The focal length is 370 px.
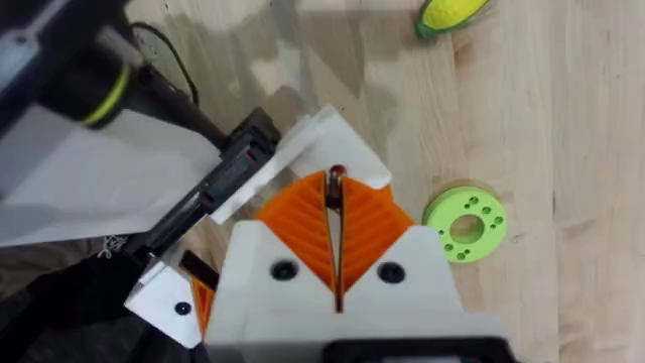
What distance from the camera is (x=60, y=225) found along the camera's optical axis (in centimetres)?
13.4

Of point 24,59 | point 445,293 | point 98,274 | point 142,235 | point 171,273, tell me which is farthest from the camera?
point 98,274

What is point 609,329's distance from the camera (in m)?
0.486

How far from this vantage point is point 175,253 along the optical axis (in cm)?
23.4

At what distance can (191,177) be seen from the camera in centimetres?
18.2

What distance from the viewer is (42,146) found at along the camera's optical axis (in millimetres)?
102

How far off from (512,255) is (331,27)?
1.096 feet

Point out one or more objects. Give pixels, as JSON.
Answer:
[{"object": "small screw", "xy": [336, 172]}, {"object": "vegetable", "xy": [449, 12]}]

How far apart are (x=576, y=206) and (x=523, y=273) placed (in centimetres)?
10.1

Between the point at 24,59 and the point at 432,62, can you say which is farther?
the point at 432,62

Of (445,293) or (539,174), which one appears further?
(539,174)

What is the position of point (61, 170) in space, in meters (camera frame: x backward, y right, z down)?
(-0.114, -0.082, -0.002)

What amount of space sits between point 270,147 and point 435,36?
0.783ft

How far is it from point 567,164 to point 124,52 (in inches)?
17.31

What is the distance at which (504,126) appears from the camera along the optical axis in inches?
15.14

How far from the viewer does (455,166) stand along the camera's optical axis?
398mm

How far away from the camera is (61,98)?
0.084m

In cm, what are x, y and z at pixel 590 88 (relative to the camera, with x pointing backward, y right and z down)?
(-37.3, 26.7, -8.9)
